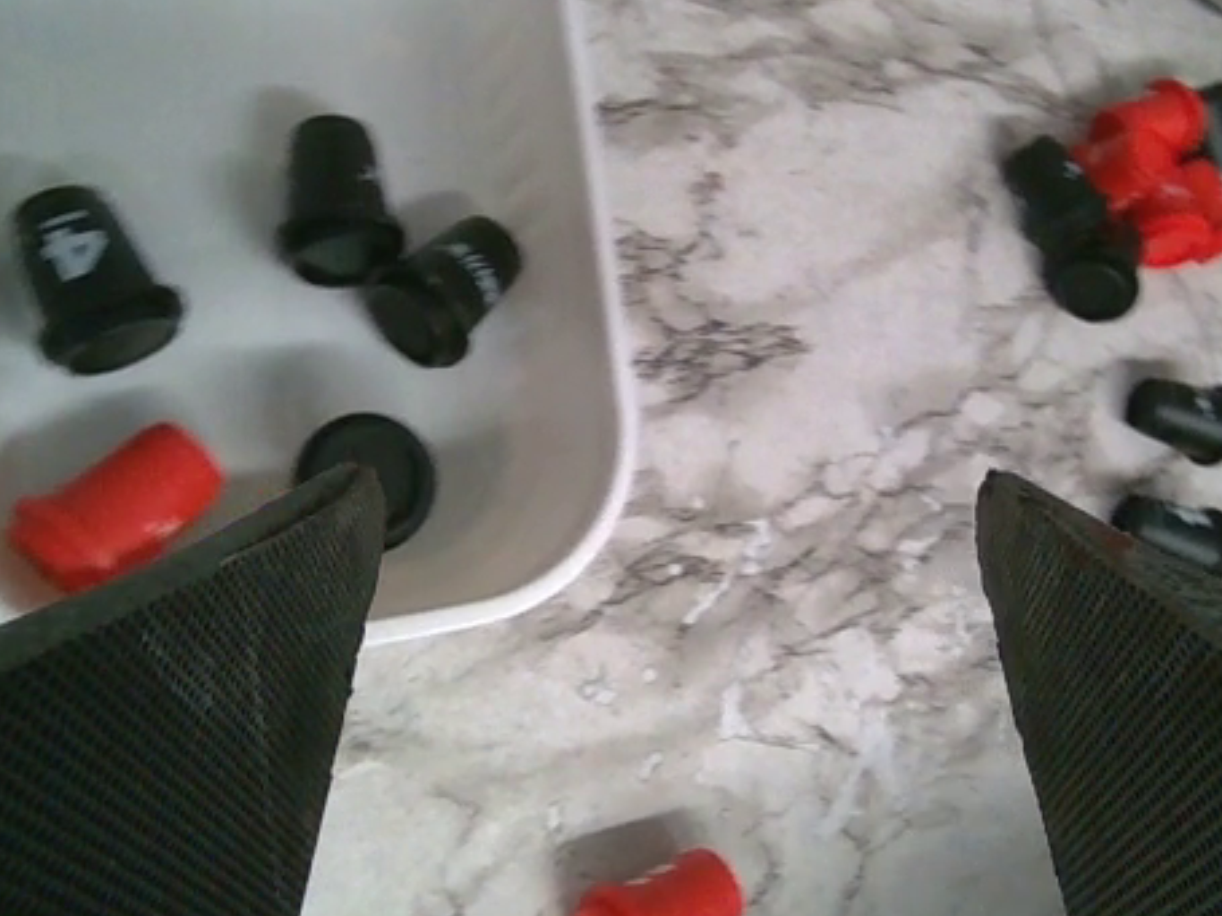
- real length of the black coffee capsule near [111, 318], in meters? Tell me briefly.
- In real life, the black coffee capsule near [111, 318] is about 0.047 m long.
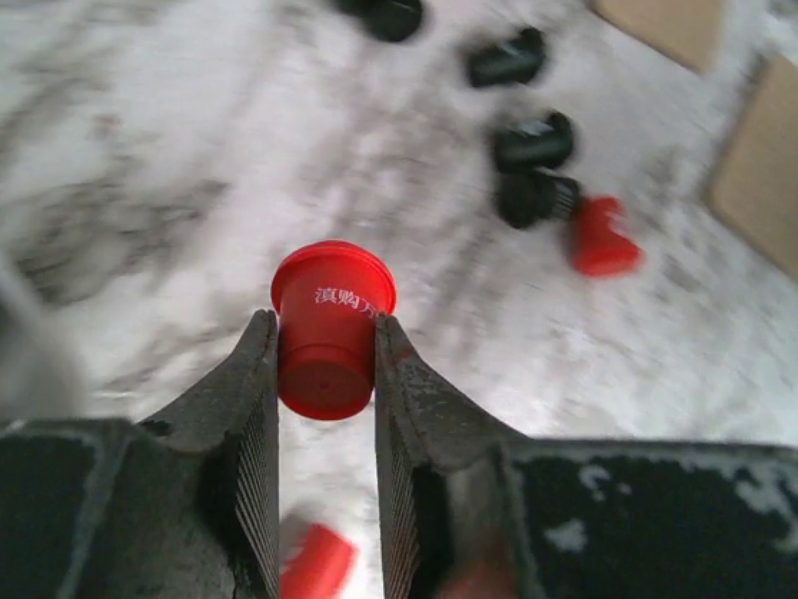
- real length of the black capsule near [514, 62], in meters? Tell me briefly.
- In real life, the black capsule near [514, 62] is about 0.048 m long.
